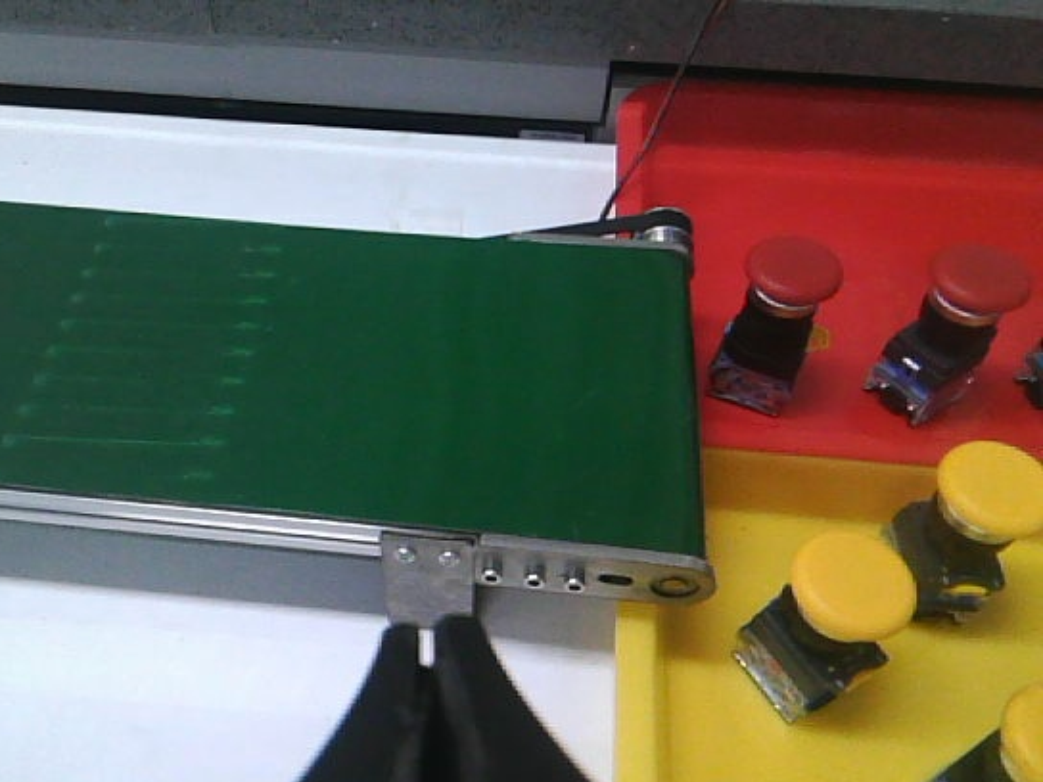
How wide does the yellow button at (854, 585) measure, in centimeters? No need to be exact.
4 cm
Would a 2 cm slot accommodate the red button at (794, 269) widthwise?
no
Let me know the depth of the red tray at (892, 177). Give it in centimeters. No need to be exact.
52 cm
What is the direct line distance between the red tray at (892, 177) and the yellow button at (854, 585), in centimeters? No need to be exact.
32 cm
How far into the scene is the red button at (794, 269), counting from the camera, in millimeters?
378 mm
